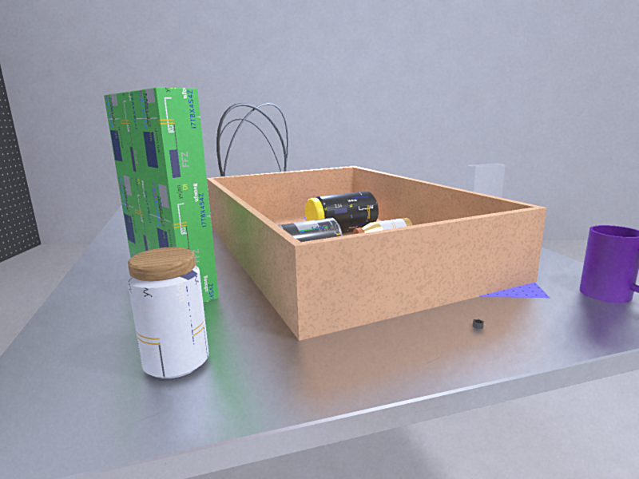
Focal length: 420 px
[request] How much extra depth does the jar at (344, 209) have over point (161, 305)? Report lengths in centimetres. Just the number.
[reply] 47.9
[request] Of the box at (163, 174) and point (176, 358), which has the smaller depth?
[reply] point (176, 358)
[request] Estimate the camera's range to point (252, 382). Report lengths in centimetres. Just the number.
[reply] 42.9
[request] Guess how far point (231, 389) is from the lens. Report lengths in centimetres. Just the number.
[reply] 41.8
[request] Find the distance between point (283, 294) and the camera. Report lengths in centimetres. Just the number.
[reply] 54.2
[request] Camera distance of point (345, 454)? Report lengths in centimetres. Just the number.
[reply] 143.5
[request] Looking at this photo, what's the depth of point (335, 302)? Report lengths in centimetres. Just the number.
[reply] 51.3
